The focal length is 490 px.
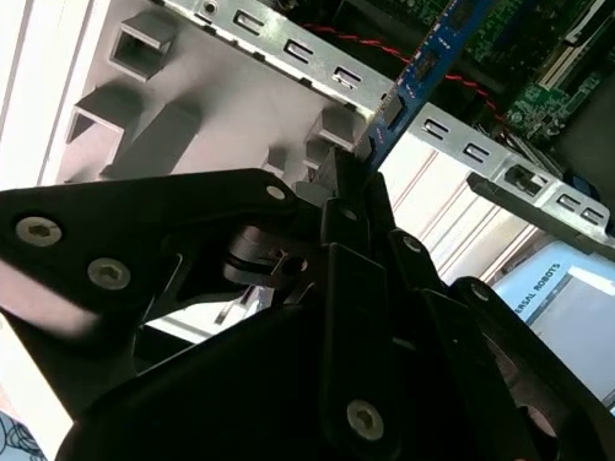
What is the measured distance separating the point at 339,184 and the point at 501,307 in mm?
56

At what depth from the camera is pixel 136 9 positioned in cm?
33.7

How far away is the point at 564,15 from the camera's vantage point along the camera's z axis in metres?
0.270

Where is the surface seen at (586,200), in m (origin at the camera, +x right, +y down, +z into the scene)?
(0.129, -0.014, 0.221)

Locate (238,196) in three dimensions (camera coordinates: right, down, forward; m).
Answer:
(-0.015, -0.008, 0.108)

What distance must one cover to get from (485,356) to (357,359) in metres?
0.029

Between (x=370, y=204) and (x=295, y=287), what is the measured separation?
47mm

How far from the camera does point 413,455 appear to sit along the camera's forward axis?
0.240ft

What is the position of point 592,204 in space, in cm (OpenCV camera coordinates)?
(13.3, -1.2, 22.2)

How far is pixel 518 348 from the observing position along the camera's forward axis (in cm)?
10.8

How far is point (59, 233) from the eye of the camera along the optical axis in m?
0.079

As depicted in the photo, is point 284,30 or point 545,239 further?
point 545,239

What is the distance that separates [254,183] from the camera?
116 millimetres

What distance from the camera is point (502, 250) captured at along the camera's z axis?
439 mm

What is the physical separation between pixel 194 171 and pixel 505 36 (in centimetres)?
25.6

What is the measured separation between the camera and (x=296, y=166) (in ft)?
1.309

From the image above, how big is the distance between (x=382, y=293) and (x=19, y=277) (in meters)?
0.062

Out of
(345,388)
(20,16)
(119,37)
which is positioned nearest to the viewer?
(345,388)

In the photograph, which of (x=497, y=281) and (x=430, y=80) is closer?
(x=430, y=80)

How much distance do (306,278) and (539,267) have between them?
0.364 m

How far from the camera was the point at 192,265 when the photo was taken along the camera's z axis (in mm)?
103

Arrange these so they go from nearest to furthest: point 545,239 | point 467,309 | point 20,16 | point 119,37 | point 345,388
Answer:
point 345,388, point 467,309, point 119,37, point 20,16, point 545,239

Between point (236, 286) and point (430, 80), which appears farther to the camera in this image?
point (430, 80)
